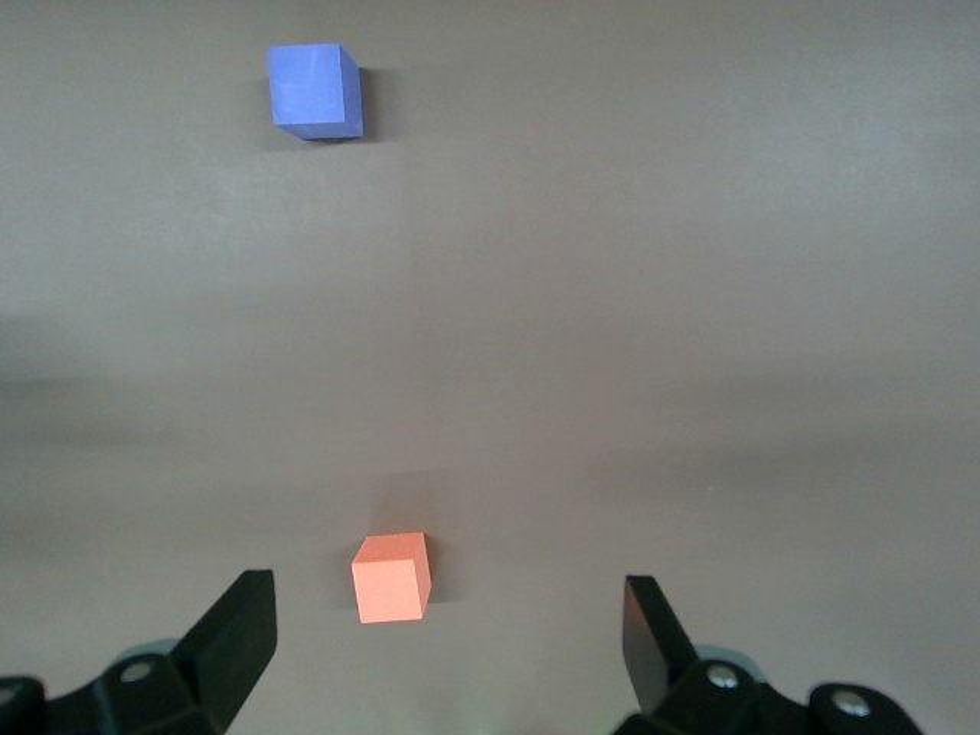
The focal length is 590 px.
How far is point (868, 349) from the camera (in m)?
0.564
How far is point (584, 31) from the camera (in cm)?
51.8
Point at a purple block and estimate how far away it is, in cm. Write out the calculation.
Pixel: (316, 91)
Opposite edges: (270, 94), (360, 89)
Size in pixels = √((360 − 270)² + (94 − 89)²) = 90 px
Real size ≈ 7.6 cm
Depth = focal length × real size / size in pixels = 590 × 7.6 / 90 = 49.8 cm
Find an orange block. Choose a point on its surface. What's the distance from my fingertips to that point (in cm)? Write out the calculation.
Where the fingertips would meet: pixel (454, 585), depth ≈ 16.4 cm
Orange block: pixel (391, 578), depth ≈ 55.4 cm
Ahead = object depth − fingertip depth = 55.4 − 16.4 = 39.0 cm
Right of the fingertips ≈ -8.5 cm
Down from the fingertips ≈ 13.5 cm
Distance = √(ahead² + right² + down²) = √(39.0² + (-8.5)² + 13.5²) = 42.1 cm
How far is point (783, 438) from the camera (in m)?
0.583
